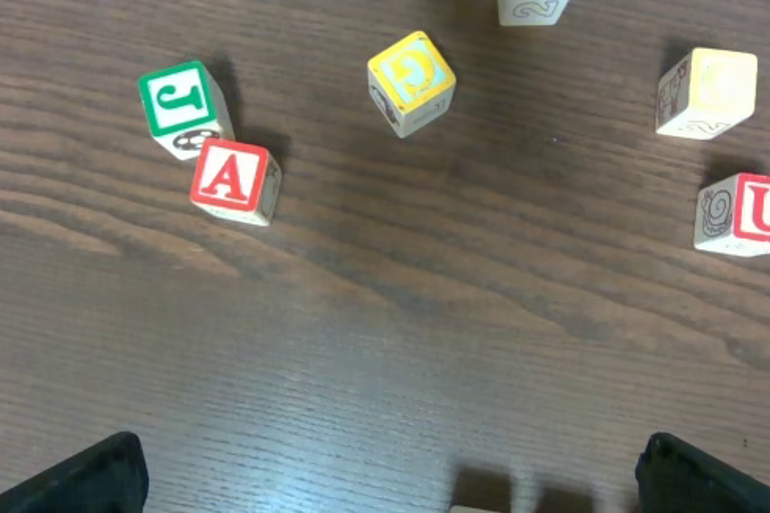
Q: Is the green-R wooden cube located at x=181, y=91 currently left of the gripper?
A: yes
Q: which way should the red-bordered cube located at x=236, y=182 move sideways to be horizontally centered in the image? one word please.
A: right
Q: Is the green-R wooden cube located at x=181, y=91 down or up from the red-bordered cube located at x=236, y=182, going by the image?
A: up
